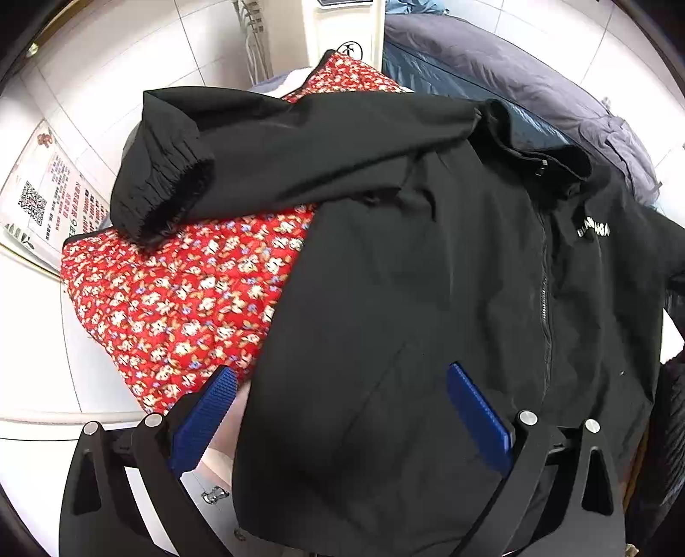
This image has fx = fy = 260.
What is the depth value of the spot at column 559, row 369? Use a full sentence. The camera sees the spot at column 559, row 369 at a depth of 26.4 cm.
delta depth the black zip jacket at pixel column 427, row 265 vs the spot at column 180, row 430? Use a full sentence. The distance from the camera to the black zip jacket at pixel column 427, row 265 exceeds that to the spot at column 180, row 430 by 19.2 cm.
